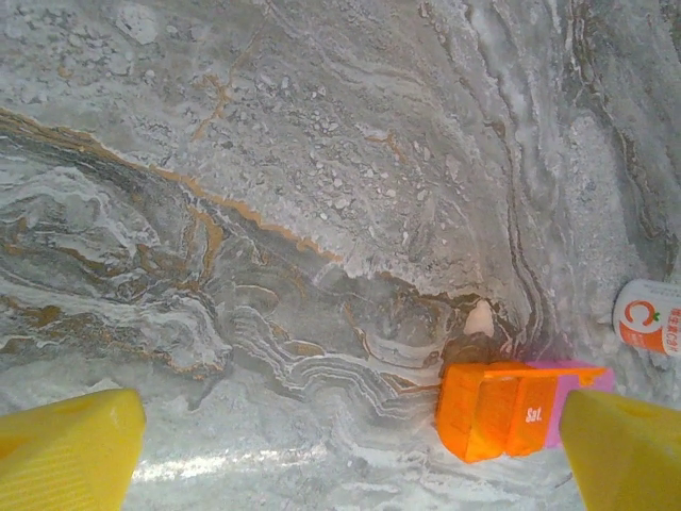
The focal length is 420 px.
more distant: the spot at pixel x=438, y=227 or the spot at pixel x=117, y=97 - The spot at pixel x=438, y=227.
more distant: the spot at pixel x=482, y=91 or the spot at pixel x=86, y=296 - The spot at pixel x=482, y=91.
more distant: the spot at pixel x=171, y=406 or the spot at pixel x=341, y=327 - The spot at pixel x=341, y=327.
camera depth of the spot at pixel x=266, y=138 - 13.8 centimeters.
